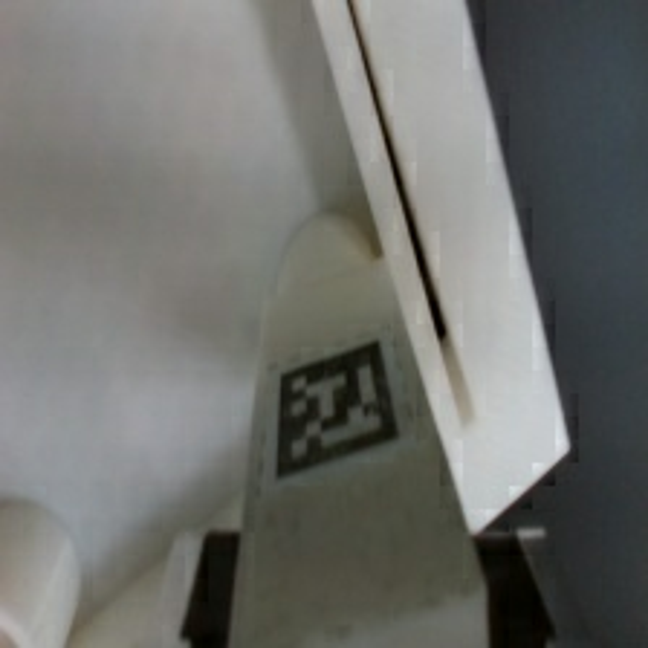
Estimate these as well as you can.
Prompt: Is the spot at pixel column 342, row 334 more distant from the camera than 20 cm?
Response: No

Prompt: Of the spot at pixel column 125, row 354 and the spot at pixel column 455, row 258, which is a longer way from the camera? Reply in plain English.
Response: Ranking the spot at pixel column 125, row 354 and the spot at pixel column 455, row 258 by depth, the farther comes out as the spot at pixel column 125, row 354.

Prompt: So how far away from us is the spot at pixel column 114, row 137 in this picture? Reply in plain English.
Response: In camera coordinates, the spot at pixel column 114, row 137 has a depth of 12.6 cm.

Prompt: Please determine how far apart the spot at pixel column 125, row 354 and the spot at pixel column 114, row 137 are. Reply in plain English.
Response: The distance separating the spot at pixel column 125, row 354 and the spot at pixel column 114, row 137 is roughly 3.7 cm.

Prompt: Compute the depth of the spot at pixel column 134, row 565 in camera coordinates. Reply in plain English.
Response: Seen from the camera, the spot at pixel column 134, row 565 lies at a depth of 15.8 cm.

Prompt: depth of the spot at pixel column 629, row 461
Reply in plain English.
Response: The distance between the camera and the spot at pixel column 629, row 461 comes out to 15.8 cm.

